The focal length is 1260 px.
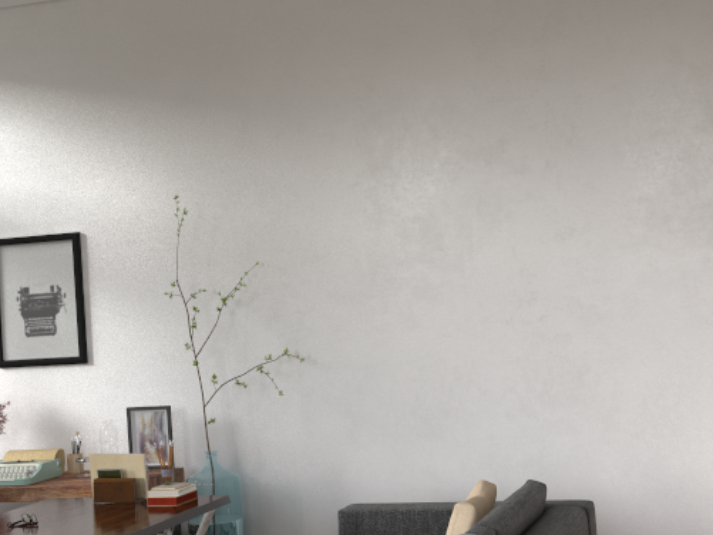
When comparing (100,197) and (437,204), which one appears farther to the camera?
(100,197)

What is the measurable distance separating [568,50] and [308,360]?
232 centimetres

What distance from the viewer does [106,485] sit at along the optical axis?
6.19 meters

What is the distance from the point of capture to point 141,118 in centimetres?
776

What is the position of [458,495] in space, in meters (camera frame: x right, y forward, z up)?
(0.58, 7.11, -1.29)

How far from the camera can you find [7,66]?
8055 mm

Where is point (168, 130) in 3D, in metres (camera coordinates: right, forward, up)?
(-1.14, 7.70, 0.83)

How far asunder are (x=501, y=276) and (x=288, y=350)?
131 centimetres

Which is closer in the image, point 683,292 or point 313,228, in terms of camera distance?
point 683,292

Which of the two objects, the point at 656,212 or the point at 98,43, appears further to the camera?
the point at 98,43

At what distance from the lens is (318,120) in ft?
24.3

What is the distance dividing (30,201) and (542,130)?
3.26m

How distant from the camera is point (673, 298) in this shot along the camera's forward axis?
22.1 ft

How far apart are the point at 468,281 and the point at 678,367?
1245 millimetres

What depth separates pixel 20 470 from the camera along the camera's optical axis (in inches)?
285

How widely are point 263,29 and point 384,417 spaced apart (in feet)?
7.86

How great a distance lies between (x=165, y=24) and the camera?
7707 mm

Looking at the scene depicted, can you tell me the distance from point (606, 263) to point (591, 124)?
77cm

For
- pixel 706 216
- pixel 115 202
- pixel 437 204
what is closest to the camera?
pixel 706 216

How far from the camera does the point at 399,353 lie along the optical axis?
284 inches

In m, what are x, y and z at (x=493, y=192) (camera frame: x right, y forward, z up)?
(0.77, 7.06, 0.42)

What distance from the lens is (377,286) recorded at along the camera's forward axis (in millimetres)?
7268

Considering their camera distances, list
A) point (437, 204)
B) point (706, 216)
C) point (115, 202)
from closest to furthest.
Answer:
1. point (706, 216)
2. point (437, 204)
3. point (115, 202)
